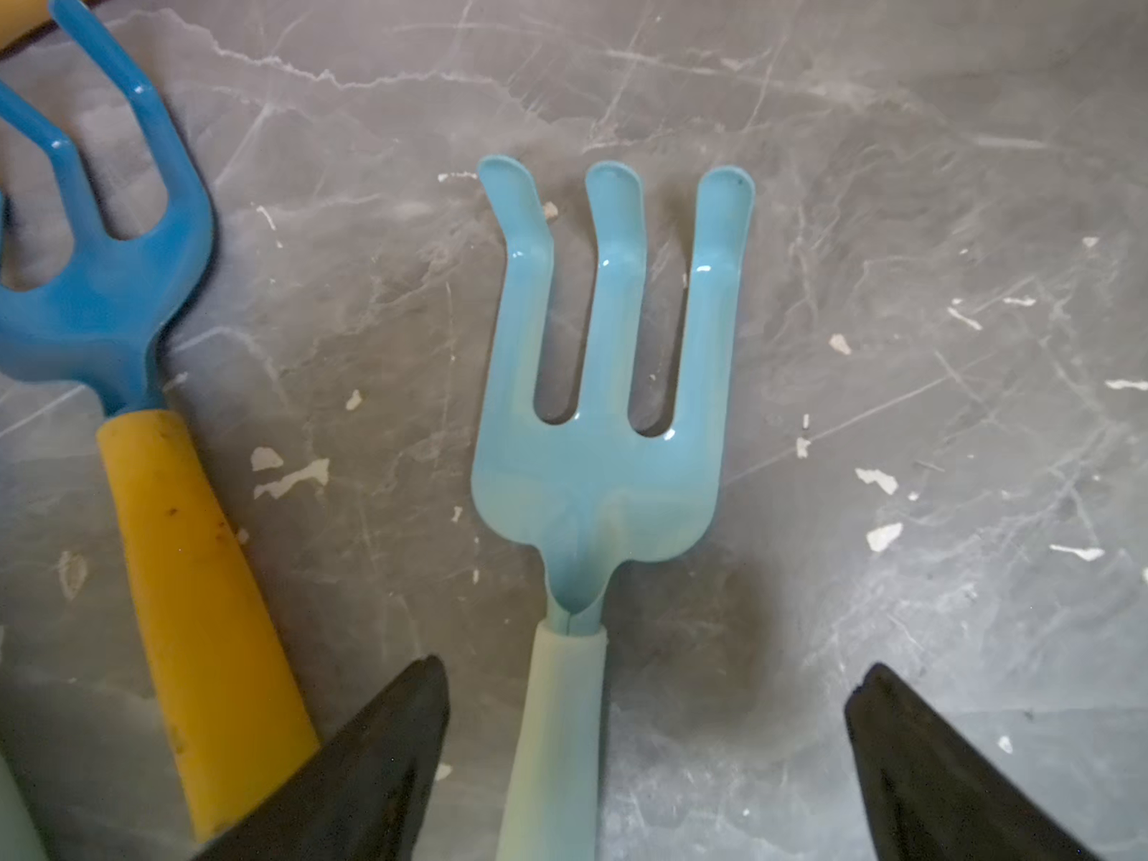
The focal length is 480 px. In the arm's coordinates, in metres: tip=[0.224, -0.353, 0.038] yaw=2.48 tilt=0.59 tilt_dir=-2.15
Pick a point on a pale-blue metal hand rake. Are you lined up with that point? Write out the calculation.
Pale-blue metal hand rake: pixel (603, 494)
Going straight down, the gripper lands at: (645, 637)
Offset right in the picture ≈ -0.011 m
Offset up in the picture ≈ 0.035 m
Picture right, in the arm's axes = (cos(yaw), sin(yaw)) = (cos(2.48), sin(2.48)) = (-0.789, 0.614)
Picture up, in the arm's axes = (-sin(yaw), cos(yaw)) = (-0.614, -0.789)
Move = offset right × picture right + offset up × picture up = -0.011 × (-0.789, 0.614) + 0.035 × (-0.614, -0.789) = (-0.013, -0.034) m
Target = tip + move = (0.224, -0.353) + (-0.013, -0.034) = (0.211, -0.387) m
Distance to move = √((-0.013)² + (-0.034)²) = 0.036 m
Lined up (within 0.02 m)? 0.036 ≥ 0.02, so no
